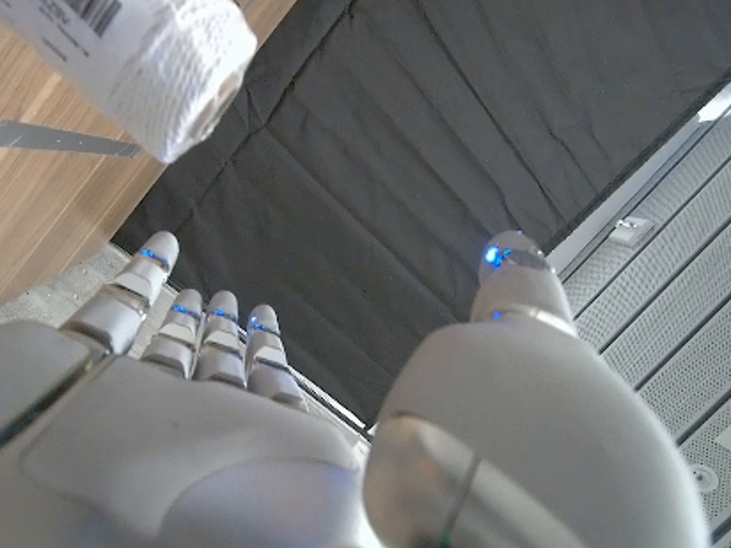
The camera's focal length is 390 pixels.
<question>please estimate depth for point (274, 23)
[millimeters] Roughly is fine.</question>
<answer>655 mm</answer>
<question>Give me the depth of point (298, 373). [millimeters] Roughly is fine.</question>
<answer>1062 mm</answer>
<question>Is distance camera to point (533, 32) smaller than 2300 mm? (Y/N)</question>
<answer>Y</answer>
<question>Which lies at the greater depth: point (210, 142) or point (29, 57)?</question>
<answer>Point (210, 142)</answer>
